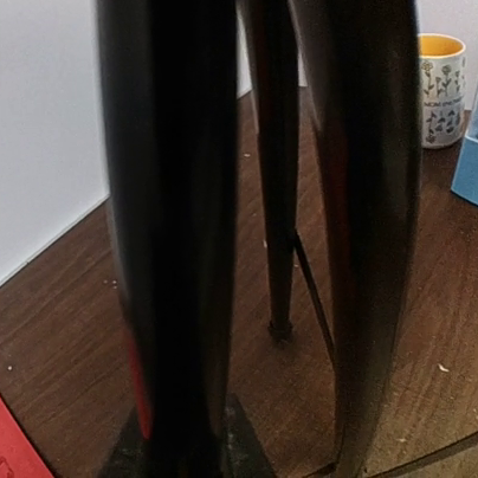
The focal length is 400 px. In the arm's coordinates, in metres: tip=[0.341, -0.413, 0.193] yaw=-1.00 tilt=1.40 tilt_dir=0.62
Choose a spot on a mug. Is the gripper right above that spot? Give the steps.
Mug: pixel (440, 88)
Where the gripper would land: below the image
Offset right in the image ≈ 0.263 m
Offset up in the image ≈ 0.323 m
Image right, in the arm's axes = (cos(yaw), sin(yaw)) = (cos(-1.00), sin(-1.00)) = (0.540, -0.841)
Image up, in the arm's axes = (-sin(yaw), cos(yaw)) = (0.841, 0.540)
Move = offset right * image right + offset up * image up = 0.263 * (0.540, -0.841) + 0.323 * (0.841, 0.540) = (0.414, -0.047) m
New position = tip + move = (0.341, -0.413) + (0.414, -0.047) = (0.755, -0.460) m
Length of the move = sqrt(0.414^2 + (-0.047)^2) = 0.417 m
Lined up (within 0.02 m)? 0.417 >= 0.02, so no
